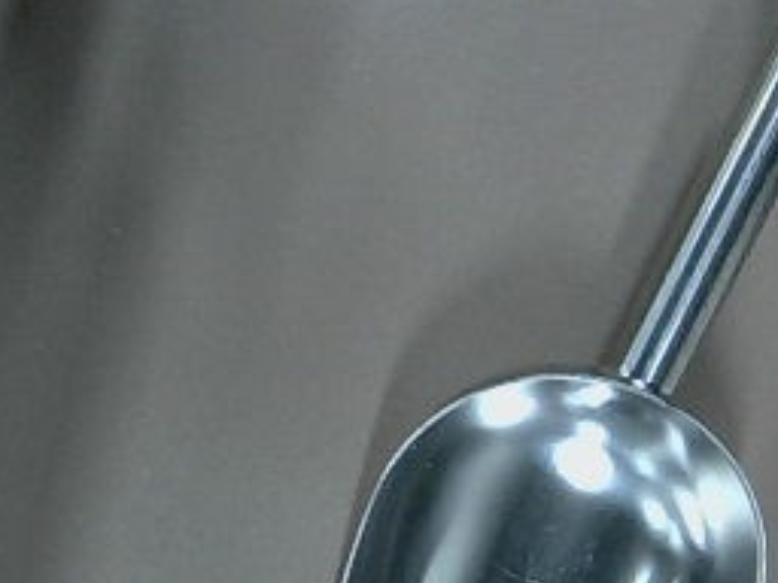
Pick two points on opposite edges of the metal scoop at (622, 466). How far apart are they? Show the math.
True span ≈ 7.9 cm
Edge pixels: (504, 380), (768, 574)
Span in the image = √((768 − 504)² + (574 − 380)²) = 328 px
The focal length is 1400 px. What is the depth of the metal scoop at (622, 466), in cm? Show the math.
Depth = focal length × true span / span in the image = 1400 × 7.9 / 328 = 33.7 cm
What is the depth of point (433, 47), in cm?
37.6
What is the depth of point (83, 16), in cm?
37.2
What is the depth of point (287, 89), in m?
0.374
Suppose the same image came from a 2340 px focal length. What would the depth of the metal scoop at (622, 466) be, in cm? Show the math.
Depth = focal length × true span / span in the image = 2340 × 7.9 / 328 = 56.4 cm
